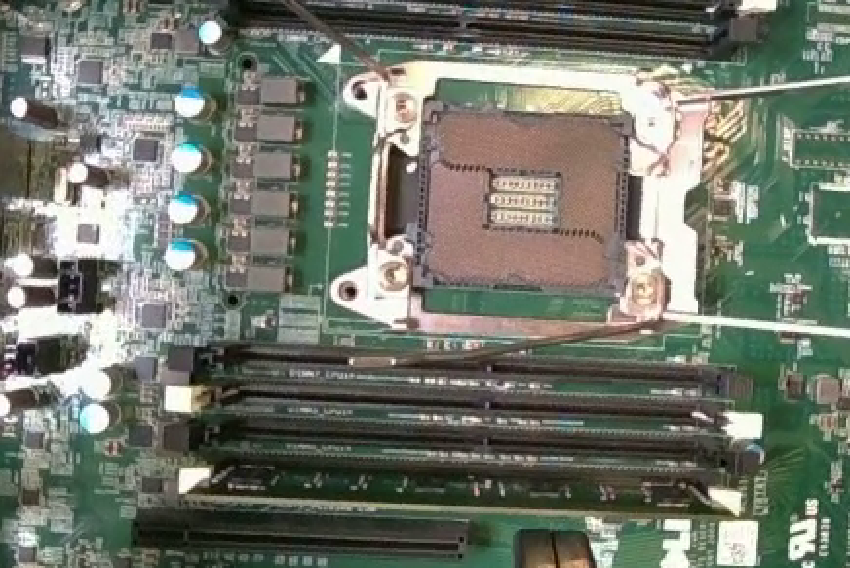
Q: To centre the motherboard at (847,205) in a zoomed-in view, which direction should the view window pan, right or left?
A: Right
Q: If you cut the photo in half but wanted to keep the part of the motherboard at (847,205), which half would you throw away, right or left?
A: Left
